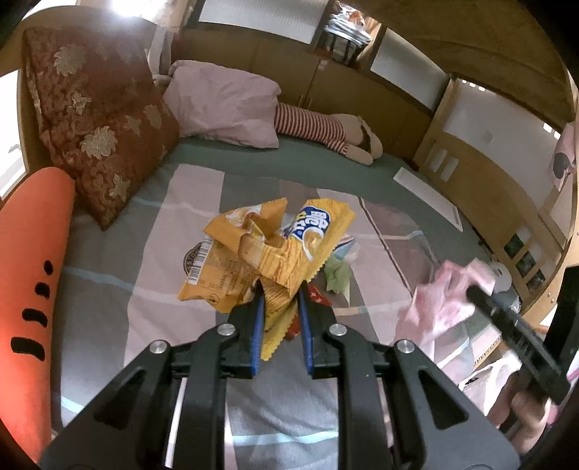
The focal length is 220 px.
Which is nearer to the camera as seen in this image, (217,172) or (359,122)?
(217,172)

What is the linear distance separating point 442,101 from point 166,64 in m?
1.922

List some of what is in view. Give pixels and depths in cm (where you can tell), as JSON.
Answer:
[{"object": "pink wrapper", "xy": [442, 300], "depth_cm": 15.6}, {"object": "round lid", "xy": [192, 257]}, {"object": "crumpled yellow snack bag", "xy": [268, 250], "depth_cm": 11.4}, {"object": "orange carrot-shaped pillow", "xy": [33, 271]}, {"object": "green scrap", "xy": [338, 278], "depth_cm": 40.5}, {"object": "striped plush toy", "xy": [326, 134], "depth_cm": 100.5}]

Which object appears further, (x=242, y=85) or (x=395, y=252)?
(x=242, y=85)

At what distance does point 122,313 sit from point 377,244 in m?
0.574

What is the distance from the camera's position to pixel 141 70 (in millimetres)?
377

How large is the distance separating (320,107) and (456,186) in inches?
43.02

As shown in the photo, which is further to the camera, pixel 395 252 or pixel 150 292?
pixel 395 252

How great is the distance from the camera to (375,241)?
55.3 cm

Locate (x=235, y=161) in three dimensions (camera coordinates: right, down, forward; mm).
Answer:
(-137, -217, 646)

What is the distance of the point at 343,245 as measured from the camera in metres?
0.429

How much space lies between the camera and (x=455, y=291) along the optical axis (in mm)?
157

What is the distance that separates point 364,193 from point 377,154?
0.536 m

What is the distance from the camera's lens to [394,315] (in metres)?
0.385

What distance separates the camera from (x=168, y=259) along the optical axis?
331 mm

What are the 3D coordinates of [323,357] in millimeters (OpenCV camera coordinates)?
(14, 41, 64)

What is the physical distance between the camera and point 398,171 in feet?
3.882

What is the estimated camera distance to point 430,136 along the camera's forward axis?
1381mm
